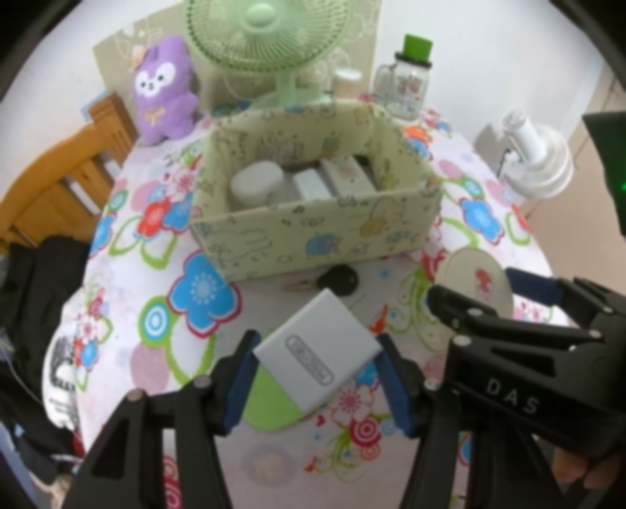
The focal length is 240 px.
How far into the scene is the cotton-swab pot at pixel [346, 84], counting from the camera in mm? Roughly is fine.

360 millimetres

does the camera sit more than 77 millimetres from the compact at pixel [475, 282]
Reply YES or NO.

YES

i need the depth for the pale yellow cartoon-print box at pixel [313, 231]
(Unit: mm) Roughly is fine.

172 millimetres

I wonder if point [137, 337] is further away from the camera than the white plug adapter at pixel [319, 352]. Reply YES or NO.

YES

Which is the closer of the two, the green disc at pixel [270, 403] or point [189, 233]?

The green disc at pixel [270, 403]

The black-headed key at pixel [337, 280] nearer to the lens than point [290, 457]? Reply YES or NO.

NO

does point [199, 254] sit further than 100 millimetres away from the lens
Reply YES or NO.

YES

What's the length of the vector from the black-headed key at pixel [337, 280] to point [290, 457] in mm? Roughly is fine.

171 millimetres

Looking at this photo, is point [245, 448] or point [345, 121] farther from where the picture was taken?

Point [345, 121]

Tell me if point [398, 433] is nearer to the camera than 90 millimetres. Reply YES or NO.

NO

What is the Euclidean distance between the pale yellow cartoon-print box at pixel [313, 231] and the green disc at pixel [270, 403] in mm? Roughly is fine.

143 millimetres

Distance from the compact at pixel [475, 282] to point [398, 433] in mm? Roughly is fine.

144 millimetres

